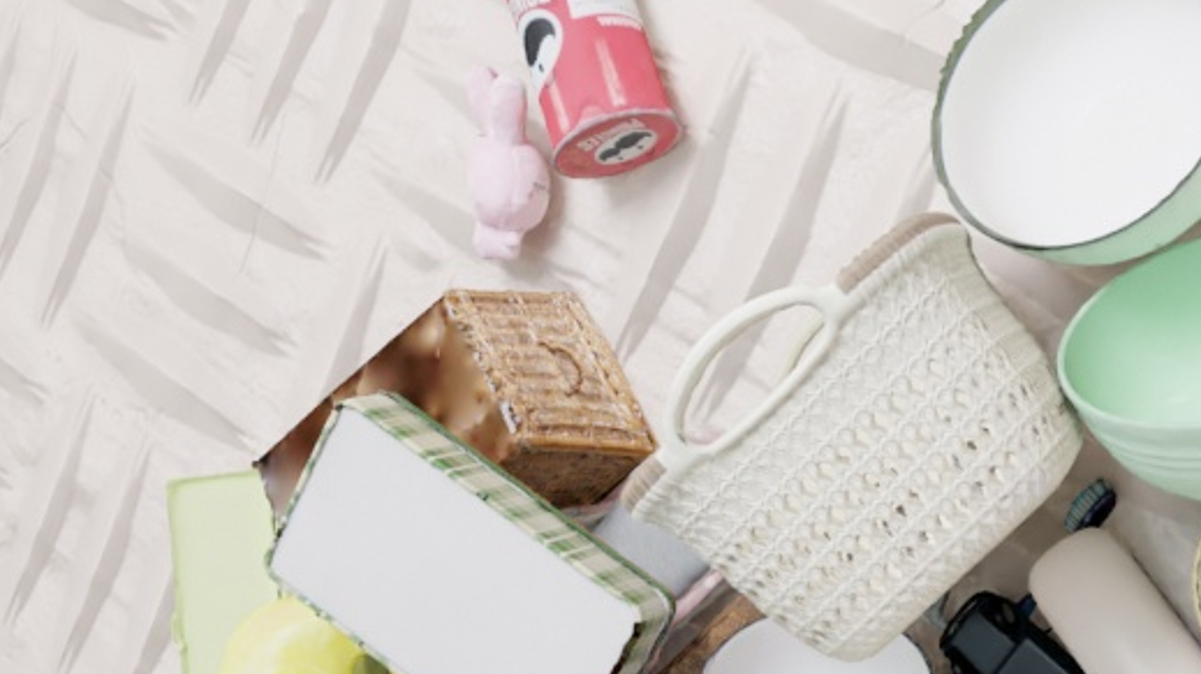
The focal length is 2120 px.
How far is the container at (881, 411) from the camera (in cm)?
95.7
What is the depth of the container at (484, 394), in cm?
118.1
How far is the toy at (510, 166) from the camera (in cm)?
119.4
